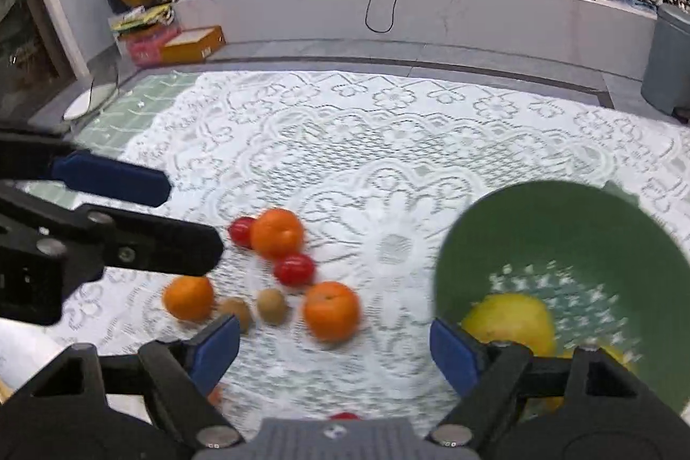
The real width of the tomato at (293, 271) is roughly 1.4 inches.
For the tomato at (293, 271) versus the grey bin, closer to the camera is the tomato.
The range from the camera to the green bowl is 10.5 inches.
